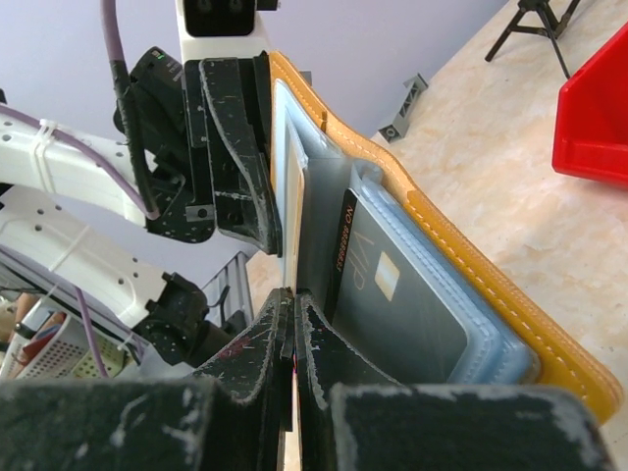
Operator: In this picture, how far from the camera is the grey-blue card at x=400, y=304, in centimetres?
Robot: 10.7
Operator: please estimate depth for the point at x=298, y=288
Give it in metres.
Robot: 0.141
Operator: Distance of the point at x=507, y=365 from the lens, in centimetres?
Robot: 8.0
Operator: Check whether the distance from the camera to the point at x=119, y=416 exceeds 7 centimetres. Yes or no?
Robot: no
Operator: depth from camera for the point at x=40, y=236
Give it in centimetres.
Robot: 44.0
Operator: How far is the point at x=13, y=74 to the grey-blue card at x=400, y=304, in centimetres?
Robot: 78.1
